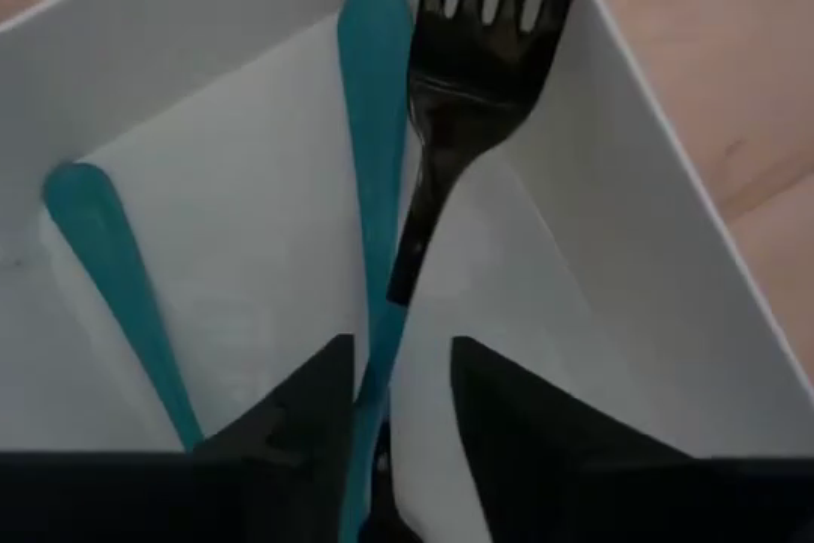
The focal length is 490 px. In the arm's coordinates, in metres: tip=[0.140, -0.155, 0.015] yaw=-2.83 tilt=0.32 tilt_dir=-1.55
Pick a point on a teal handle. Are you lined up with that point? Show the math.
Teal handle: at (82, 201)
Where the gripper would land: (391, 339)
Gap right in the image ≈ -0.083 m
Gap up in the image ≈ 0.038 m
Image right, in the arm's axes = (cos(yaw), sin(yaw)) = (cos(-2.83), sin(-2.83)) = (-0.952, -0.307)
Image up, in the arm's axes = (-sin(yaw), cos(yaw)) = (0.307, -0.952)
Move = gap right · image right + gap up · image up = -0.083 · (-0.952, -0.307) + 0.038 · (0.307, -0.952) = (0.091, -0.011) m
Target = tip + move = (0.140, -0.155) + (0.091, -0.011) = (0.231, -0.166) m
Distance to move = √(0.091² + (-0.011)²) = 0.092 m
Lined up (within 0.02 m)? 0.092 ≥ 0.02, so no
